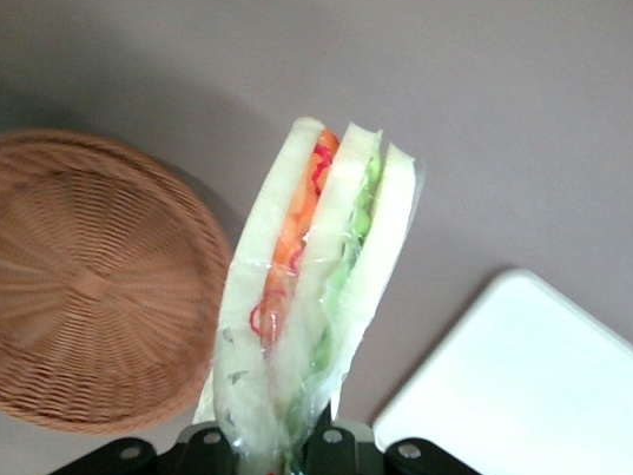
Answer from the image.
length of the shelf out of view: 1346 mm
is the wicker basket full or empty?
it's empty

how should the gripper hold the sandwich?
gently, so it doesn't get squashed

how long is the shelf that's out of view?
1346 mm

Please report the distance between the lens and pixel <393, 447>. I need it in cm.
11.0 cm.

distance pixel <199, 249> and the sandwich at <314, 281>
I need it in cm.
31.8 cm.

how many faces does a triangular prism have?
a triangular prism has five faces.

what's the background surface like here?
it's a plain, smooth greyish surface.

